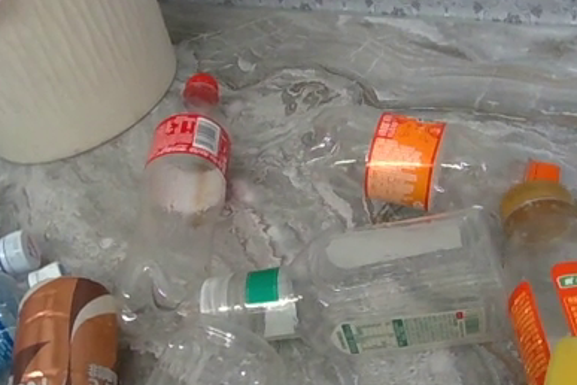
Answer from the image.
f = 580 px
**Question:** If you crop this photo from the top edge downward, is the red-label bottle at (x=185, y=158) the last of the two to be cut away, compared with the orange-capped bottle at (x=573, y=270)?
**Answer:** No.

**Question:** If someone accidentally deleted half the image and the red-label bottle at (x=185, y=158) vanished, which half went, right or left?
**Answer:** Left.

**Question:** Someone meant to say 'the right one' of the orange-label bottle at (x=409, y=158) and the orange-capped bottle at (x=573, y=270), as the camera sees them, but said 'the left one' by mistake. Which did they intend, the orange-label bottle at (x=409, y=158) or the orange-capped bottle at (x=573, y=270)?
**Answer:** The orange-capped bottle.

**Question:** Considering only the red-label bottle at (x=185, y=158) and the orange-capped bottle at (x=573, y=270), is the orange-capped bottle at (x=573, y=270) in the background or the foreground?
**Answer:** The foreground.

**Question:** If you stood opposite the camera facing the lens, which side is the lined bin at (x=29, y=17) on, right or left?
**Answer:** Right.

**Question:** Measured horizontally, which is nearer the right border of the photo: the orange-capped bottle at (x=573, y=270) or the orange-label bottle at (x=409, y=158)?
**Answer:** The orange-capped bottle.

